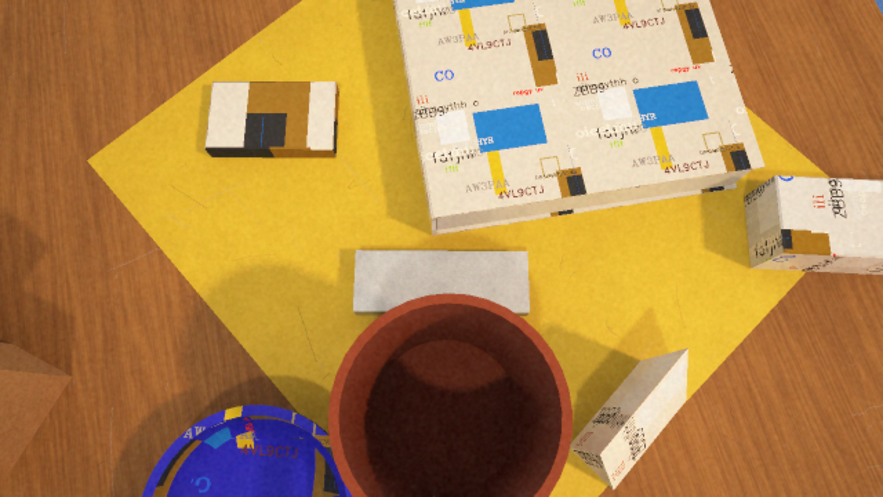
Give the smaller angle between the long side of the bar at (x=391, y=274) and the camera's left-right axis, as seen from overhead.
Roughly 0°.
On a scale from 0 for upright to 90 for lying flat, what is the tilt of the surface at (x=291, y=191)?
Roughly 90°.
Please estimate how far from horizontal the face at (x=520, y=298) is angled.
Roughly 0°.
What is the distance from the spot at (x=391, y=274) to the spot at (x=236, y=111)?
Roughly 11.0 centimeters.
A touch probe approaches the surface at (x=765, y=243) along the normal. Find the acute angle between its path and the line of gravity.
Roughly 90°.
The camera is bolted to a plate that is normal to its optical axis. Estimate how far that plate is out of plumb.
Roughly 74°.
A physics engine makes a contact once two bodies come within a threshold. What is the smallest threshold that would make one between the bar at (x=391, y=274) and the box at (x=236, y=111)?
Roughly 5.1 centimeters.
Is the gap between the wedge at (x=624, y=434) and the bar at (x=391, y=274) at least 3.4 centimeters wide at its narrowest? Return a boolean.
True
